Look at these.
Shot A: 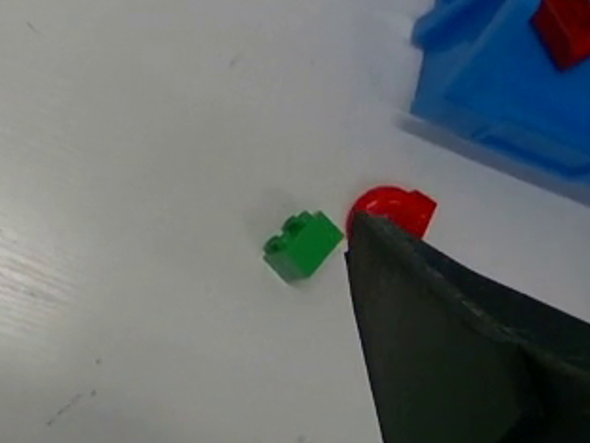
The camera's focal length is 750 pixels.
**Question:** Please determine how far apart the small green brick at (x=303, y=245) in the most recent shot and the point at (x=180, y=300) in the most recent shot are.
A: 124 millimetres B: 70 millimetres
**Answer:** B: 70 millimetres

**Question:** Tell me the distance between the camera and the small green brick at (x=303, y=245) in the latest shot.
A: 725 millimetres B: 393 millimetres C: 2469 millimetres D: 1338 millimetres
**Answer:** B: 393 millimetres

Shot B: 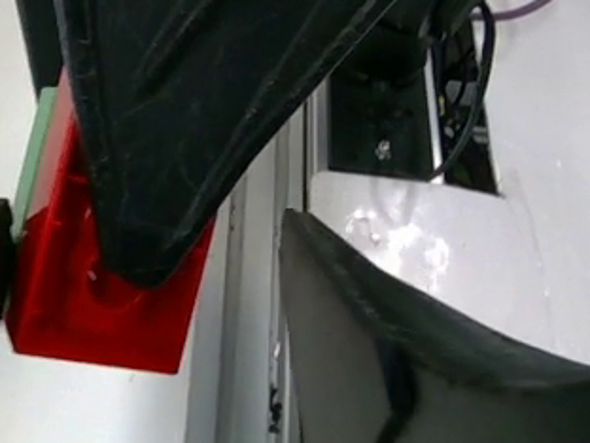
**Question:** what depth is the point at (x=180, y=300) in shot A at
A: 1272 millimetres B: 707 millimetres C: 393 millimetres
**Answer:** C: 393 millimetres

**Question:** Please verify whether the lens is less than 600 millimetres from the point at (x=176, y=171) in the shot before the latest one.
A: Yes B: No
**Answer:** A: Yes

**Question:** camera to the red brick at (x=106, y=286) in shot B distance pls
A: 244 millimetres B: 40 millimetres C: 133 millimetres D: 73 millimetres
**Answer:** C: 133 millimetres

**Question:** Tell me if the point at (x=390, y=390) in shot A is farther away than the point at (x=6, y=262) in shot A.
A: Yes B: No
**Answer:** B: No

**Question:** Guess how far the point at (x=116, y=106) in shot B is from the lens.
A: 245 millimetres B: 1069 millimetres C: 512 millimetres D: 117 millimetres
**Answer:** D: 117 millimetres

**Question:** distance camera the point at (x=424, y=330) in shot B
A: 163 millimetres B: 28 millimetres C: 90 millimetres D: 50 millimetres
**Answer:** C: 90 millimetres

